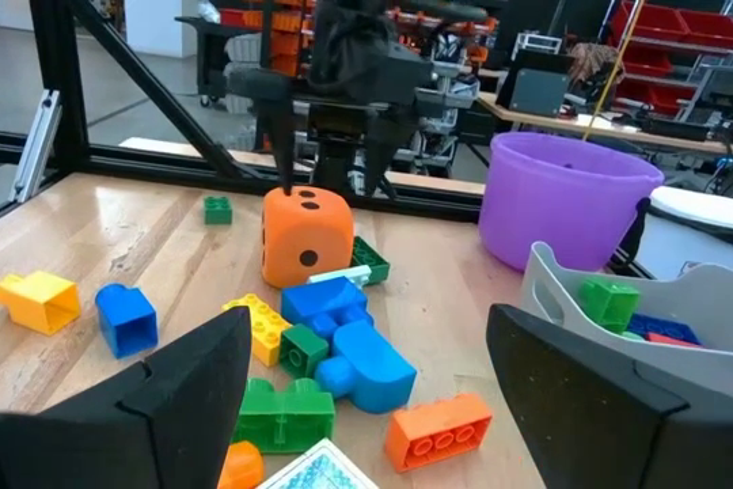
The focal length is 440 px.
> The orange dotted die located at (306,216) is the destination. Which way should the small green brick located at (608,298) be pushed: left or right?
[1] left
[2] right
[1] left
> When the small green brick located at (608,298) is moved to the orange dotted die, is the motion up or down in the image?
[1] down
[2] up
[2] up
